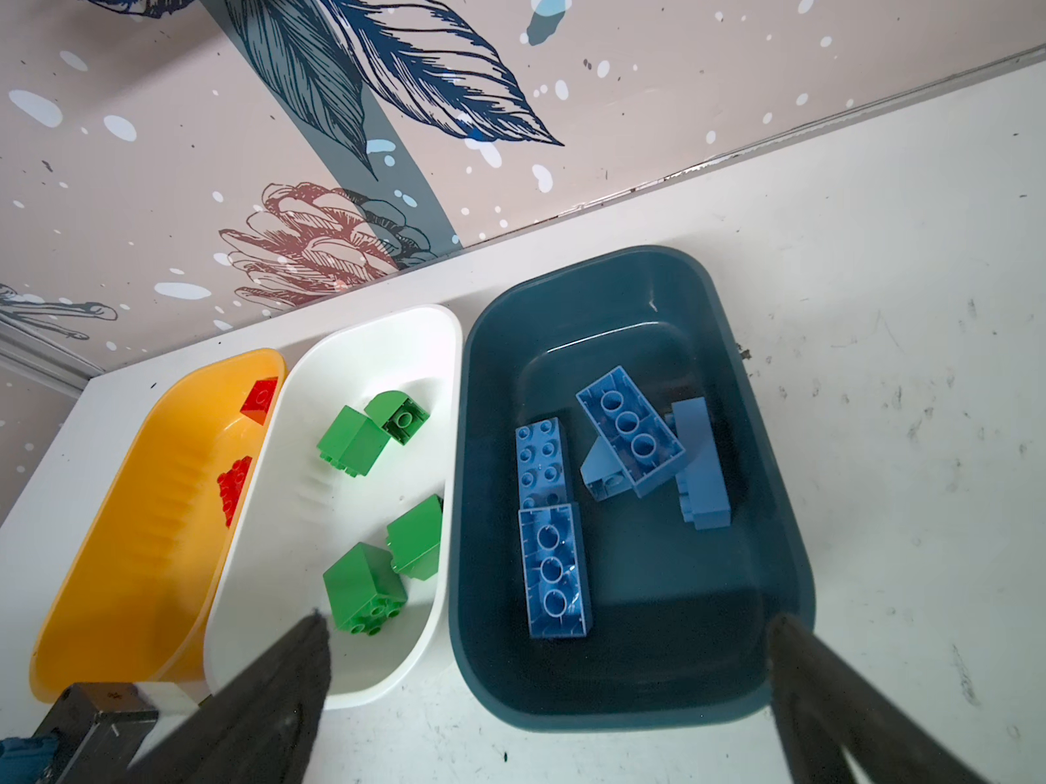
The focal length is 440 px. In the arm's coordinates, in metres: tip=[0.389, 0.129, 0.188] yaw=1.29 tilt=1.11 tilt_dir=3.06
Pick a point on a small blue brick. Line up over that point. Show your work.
Small blue brick: at (557, 586)
Spot straight below the gripper: (664, 679)
Gap right in the picture ≈ -0.048 m
Gap up in the picture ≈ 0.041 m
Picture right, in the arm's axes = (cos(yaw), sin(yaw)) = (cos(1.29), sin(1.29)) = (0.277, 0.961)
Picture up, in the arm's axes = (-sin(yaw), cos(yaw)) = (-0.961, 0.277)
Move = gap right · picture right + gap up · picture up = -0.048 · (0.277, 0.961) + 0.041 · (-0.961, 0.277) = (-0.053, -0.035) m
New position = tip + move = (0.389, 0.129) + (-0.053, -0.035) = (0.336, 0.094) m
Length of the move = √((-0.053)² + (-0.035)²) = 0.064 m
Already lined up (within 0.02 m)? 0.064 ≥ 0.02, so no
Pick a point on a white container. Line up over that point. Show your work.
White container: at (312, 510)
Spot straight below the gripper: (664, 679)
Gap right in the picture ≈ -0.251 m
Gap up in the picture ≈ 0.110 m
Picture right, in the arm's axes = (cos(yaw), sin(yaw)) = (cos(1.29), sin(1.29)) = (0.277, 0.961)
Picture up, in the arm's axes = (-sin(yaw), cos(yaw)) = (-0.961, 0.277)
Move = gap right · picture right + gap up · picture up = -0.251 · (0.277, 0.961) + 0.110 · (-0.961, 0.277) = (-0.175, -0.211) m
New position = tip + move = (0.389, 0.129) + (-0.175, -0.211) = (0.214, -0.082) m
Length of the move = √((-0.175)² + (-0.211)²) = 0.274 m
Already lined up (within 0.02 m)? 0.274 ≥ 0.02, so no
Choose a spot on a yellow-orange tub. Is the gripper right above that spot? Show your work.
Yellow-orange tub: at (125, 624)
Spot straight below the gripper: (664, 679)
Gap right in the picture ≈ -0.415 m
Gap up in the picture ≈ 0.043 m
Picture right, in the arm's axes = (cos(yaw), sin(yaw)) = (cos(1.29), sin(1.29)) = (0.277, 0.961)
Picture up, in the arm's axes = (-sin(yaw), cos(yaw)) = (-0.961, 0.277)
Move = gap right · picture right + gap up · picture up = -0.415 · (0.277, 0.961) + 0.043 · (-0.961, 0.277) = (-0.156, -0.387) m
New position = tip + move = (0.389, 0.129) + (-0.156, -0.387) = (0.233, -0.258) m
Length of the move = √((-0.156)² + (-0.387)²) = 0.417 m
Lined up (within 0.02 m)? 0.417 ≥ 0.02, so no
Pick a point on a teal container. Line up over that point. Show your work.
Teal container: at (688, 592)
Spot straight below the gripper: (664, 679)
Gap right in the picture ≈ 0.018 m
Gap up in the picture ≈ 0.038 m
Picture right, in the arm's axes = (cos(yaw), sin(yaw)) = (cos(1.29), sin(1.29)) = (0.277, 0.961)
Picture up, in the arm's axes = (-sin(yaw), cos(yaw)) = (-0.961, 0.277)
Move = gap right · picture right + gap up · picture up = 0.018 · (0.277, 0.961) + 0.038 · (-0.961, 0.277) = (-0.032, 0.028) m
New position = tip + move = (0.389, 0.129) + (-0.032, 0.028) = (0.357, 0.157) m
Length of the move = √((-0.032)² + 0.028²) = 0.043 m
Already lined up (within 0.02 m)? 0.043 ≥ 0.02, so no
